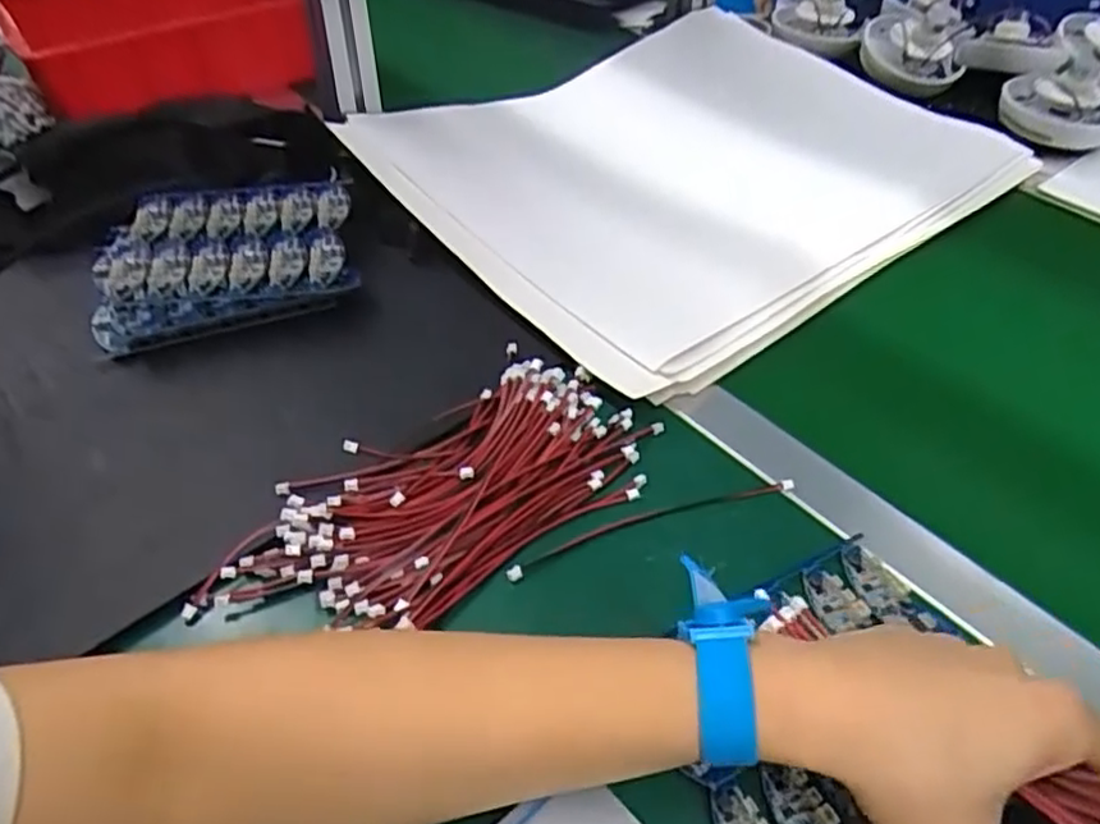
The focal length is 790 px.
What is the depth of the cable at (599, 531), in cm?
44.2
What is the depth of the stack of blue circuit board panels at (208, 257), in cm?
58.6
